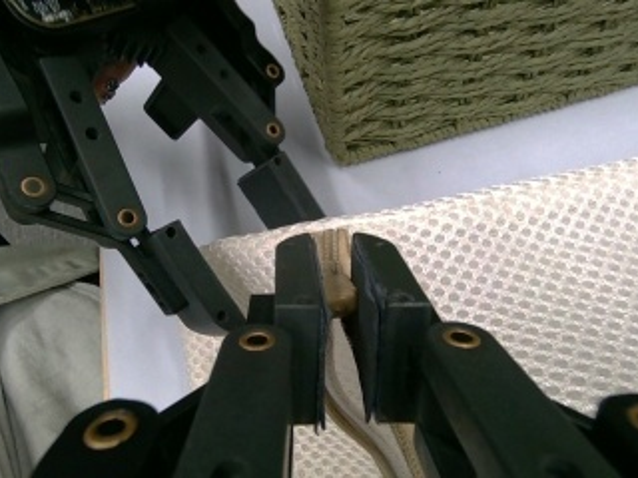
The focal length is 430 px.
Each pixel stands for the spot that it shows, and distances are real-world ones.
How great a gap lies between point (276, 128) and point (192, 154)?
0.079m

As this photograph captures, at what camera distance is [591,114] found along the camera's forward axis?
211 mm

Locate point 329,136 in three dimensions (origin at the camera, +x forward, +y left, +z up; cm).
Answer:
(19.3, -0.4, 4.6)

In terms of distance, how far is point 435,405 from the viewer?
69 mm

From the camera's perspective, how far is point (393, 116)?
18.7cm

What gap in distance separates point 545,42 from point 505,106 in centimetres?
3.1

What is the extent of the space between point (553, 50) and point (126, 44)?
164mm

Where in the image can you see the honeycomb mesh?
[549, 277]

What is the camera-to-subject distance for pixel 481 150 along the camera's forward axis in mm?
205

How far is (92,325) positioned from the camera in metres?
0.265

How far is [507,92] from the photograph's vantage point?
0.194 meters

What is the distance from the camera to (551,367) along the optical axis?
0.465 ft

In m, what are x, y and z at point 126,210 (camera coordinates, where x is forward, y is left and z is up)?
(0.118, 0.054, 0.008)

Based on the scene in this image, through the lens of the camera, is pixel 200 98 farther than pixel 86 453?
Yes

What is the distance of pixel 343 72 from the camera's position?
0.517 feet

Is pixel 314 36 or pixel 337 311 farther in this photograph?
pixel 314 36

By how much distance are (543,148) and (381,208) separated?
8.1cm

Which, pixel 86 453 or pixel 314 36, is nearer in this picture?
pixel 86 453
